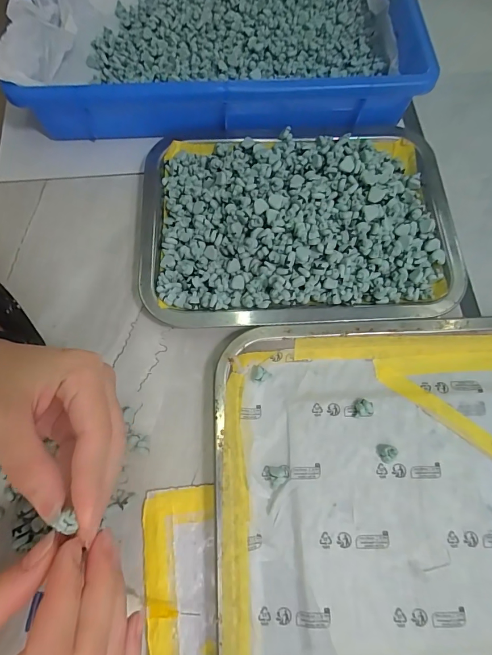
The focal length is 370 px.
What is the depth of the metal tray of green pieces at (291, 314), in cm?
31.5
